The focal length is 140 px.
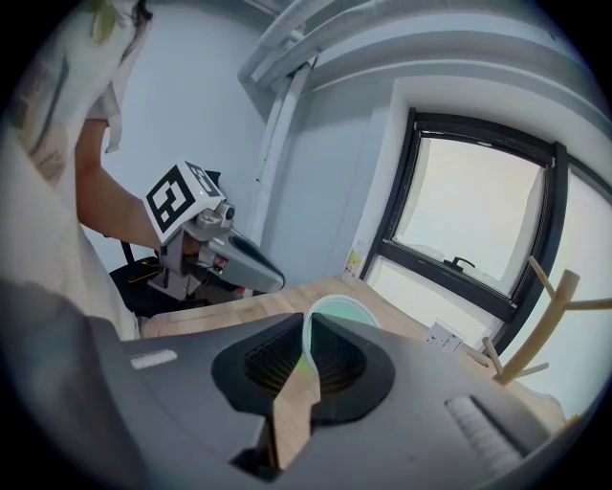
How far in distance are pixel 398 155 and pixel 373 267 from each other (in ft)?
2.315

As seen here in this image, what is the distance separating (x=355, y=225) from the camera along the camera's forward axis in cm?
65.3

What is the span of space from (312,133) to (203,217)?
1051 mm

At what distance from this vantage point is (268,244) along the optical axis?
1.301 m

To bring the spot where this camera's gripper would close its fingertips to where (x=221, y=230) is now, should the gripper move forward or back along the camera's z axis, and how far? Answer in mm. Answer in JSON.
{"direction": "forward", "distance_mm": 59}

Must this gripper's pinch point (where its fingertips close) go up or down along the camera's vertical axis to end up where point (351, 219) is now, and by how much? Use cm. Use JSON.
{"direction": "up", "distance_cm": 16.4}

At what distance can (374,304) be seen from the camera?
1.646 ft

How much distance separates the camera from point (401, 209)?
29.49 inches

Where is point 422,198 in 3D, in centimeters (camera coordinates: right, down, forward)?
(67.2, -26.3, 70.7)

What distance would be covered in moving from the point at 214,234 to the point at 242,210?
1.316m

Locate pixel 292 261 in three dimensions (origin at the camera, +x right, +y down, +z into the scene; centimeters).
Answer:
(-12.2, 13.6, 103.6)

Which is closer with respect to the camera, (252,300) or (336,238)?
(252,300)

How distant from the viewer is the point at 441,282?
1.917ft

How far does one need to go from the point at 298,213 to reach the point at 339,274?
1.659ft

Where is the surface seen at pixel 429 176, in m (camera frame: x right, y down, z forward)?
(0.713, -0.392, 0.658)

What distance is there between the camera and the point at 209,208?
15.0cm

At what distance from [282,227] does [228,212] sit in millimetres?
963

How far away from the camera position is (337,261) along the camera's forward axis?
0.731 m

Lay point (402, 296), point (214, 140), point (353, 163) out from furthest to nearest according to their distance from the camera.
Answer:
point (214, 140), point (402, 296), point (353, 163)

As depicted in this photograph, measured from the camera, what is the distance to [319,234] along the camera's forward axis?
82.8 cm

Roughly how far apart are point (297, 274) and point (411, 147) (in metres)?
1.087

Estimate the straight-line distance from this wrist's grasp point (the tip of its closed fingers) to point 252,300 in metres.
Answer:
0.340

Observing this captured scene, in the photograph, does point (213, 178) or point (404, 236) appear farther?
point (213, 178)

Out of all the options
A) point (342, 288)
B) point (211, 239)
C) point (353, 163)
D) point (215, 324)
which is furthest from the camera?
point (353, 163)

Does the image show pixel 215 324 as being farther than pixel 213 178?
No

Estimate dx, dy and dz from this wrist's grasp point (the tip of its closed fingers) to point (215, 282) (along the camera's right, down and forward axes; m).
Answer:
(-0.130, 0.005, 0.080)

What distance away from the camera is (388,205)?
767mm
